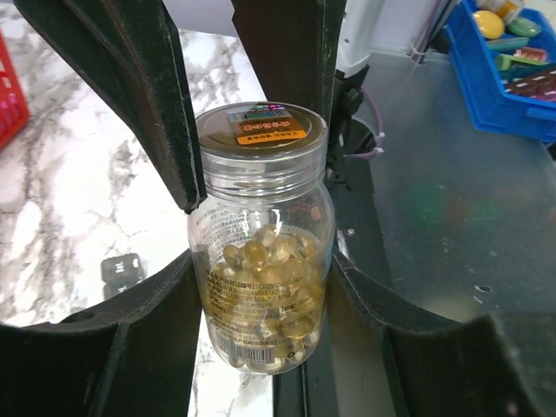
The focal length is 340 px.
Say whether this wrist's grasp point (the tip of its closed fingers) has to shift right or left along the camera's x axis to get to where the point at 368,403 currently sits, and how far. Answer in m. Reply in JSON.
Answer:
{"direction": "right", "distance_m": 0.026}

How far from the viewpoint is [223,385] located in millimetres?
348

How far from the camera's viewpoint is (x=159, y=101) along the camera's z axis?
0.251 ft

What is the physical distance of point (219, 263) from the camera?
0.104 metres

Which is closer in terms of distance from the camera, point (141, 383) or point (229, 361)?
point (141, 383)

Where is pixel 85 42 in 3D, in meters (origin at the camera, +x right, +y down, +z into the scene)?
(-0.056, -0.049, 0.097)

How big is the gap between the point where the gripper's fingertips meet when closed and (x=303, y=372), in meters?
0.272

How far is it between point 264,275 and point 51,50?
657 mm

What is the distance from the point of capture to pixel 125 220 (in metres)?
0.424

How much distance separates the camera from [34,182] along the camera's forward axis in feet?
1.406

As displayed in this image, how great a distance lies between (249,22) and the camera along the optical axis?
11.4 cm

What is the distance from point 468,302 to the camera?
44.8cm

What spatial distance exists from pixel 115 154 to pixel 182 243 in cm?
17.1

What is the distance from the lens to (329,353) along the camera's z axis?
1.260ft

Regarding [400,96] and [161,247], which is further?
[400,96]

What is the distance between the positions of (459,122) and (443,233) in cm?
27.2

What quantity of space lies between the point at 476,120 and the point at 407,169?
0.222 metres

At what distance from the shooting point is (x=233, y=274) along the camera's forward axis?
103 mm

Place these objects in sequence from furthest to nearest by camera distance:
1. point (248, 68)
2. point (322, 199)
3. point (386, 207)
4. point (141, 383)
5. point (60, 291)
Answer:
point (248, 68)
point (386, 207)
point (60, 291)
point (322, 199)
point (141, 383)

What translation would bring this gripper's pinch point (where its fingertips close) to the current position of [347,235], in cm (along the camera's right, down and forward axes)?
(9.8, 1.3, 31.9)

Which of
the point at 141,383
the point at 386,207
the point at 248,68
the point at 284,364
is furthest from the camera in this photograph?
the point at 248,68

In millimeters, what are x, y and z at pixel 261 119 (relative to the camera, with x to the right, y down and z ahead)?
(-5, -27, 97)

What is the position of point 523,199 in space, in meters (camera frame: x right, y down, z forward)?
(0.412, -0.022, 0.571)

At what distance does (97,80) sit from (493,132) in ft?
2.413

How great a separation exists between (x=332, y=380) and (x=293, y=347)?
0.285m

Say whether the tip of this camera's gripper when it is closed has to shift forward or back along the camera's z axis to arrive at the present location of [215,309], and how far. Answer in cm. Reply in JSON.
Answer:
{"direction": "back", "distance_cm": 3.2}

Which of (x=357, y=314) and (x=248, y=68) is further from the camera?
(x=248, y=68)
